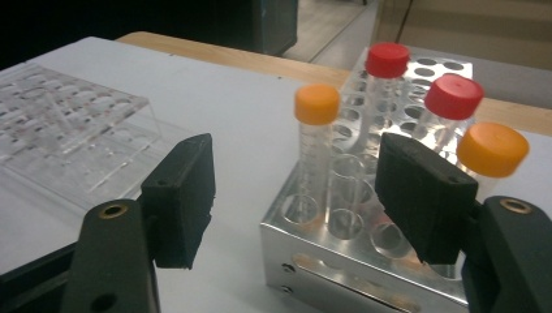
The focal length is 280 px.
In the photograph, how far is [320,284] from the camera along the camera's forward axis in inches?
6.27

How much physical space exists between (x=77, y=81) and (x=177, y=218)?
0.874 ft

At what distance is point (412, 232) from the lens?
8.0 centimetres

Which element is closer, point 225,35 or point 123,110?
point 123,110

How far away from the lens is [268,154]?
0.289 meters

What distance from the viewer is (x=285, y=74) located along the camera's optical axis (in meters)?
0.457

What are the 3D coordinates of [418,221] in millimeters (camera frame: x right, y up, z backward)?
(39, -18, -77)

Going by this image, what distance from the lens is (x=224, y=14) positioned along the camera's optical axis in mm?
1362

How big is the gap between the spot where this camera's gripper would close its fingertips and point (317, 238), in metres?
0.043

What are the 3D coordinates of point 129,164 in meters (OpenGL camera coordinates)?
(-0.131, -0.008, -0.253)

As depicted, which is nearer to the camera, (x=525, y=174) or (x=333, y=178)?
(x=333, y=178)

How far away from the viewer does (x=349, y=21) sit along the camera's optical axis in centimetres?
264.9

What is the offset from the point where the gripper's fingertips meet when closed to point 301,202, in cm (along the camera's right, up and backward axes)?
(0.5, -1.9, -4.1)

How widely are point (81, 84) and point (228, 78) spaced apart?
0.191 metres

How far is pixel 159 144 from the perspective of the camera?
0.965 feet

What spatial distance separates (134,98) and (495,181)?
249 millimetres

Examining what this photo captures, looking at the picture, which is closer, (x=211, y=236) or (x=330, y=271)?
(x=330, y=271)

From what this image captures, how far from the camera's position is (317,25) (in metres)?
2.571

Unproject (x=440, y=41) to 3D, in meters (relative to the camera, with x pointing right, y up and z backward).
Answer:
(0.751, 0.524, -1.279)

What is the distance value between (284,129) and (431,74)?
15.3cm

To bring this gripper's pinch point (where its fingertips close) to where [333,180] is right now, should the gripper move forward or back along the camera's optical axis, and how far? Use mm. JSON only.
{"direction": "forward", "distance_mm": 51}

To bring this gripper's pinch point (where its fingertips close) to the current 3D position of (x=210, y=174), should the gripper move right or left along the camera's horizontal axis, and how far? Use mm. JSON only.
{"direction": "left", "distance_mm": 30}

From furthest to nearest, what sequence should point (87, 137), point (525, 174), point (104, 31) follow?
point (104, 31), point (525, 174), point (87, 137)

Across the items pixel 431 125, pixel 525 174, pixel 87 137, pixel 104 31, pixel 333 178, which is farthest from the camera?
pixel 104 31

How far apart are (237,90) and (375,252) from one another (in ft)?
0.991

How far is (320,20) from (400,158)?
2.917 m

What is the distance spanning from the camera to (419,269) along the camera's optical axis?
12.5cm
